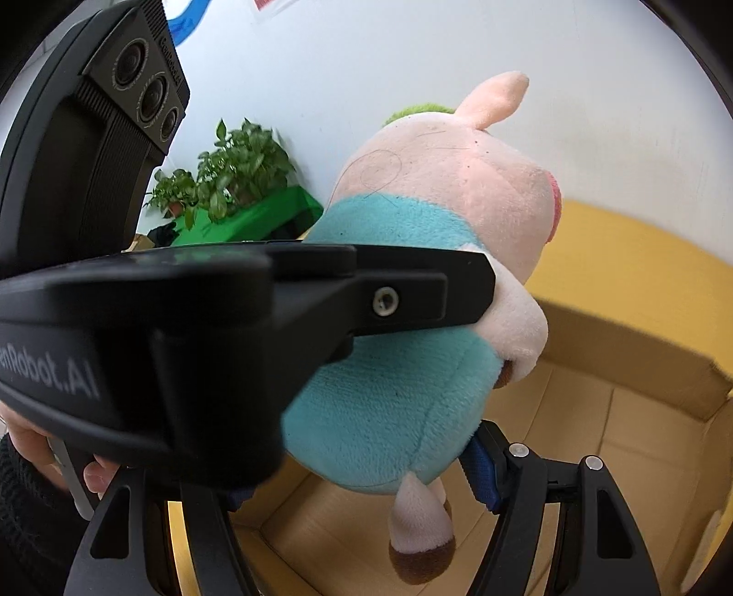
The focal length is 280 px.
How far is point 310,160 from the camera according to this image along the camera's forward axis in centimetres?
97.0

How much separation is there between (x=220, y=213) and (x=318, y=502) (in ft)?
3.50

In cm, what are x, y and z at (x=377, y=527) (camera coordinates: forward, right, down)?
(19.8, 1.3, 18.6)

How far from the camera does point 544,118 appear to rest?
442 mm

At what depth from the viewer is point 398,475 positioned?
7.3 cm

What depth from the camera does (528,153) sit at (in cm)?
54.1

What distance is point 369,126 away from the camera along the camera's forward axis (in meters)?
0.76

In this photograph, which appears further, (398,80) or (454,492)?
(398,80)

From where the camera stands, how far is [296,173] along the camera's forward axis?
1.01 meters

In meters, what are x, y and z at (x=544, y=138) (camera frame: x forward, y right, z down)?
(0.483, 0.447, -0.440)

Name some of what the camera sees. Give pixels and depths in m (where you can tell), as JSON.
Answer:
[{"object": "pig", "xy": [435, 229]}, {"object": "box floor", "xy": [573, 436], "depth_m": 0.189}]

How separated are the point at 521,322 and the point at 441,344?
0.03 metres

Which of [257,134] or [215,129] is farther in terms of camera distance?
[215,129]

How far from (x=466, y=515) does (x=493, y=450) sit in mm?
170

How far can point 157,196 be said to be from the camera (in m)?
1.46

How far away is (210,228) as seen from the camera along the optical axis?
99.2 centimetres

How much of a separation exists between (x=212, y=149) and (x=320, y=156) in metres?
0.83

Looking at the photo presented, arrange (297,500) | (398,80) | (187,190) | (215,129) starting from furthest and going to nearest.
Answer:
(187,190) > (215,129) > (398,80) > (297,500)
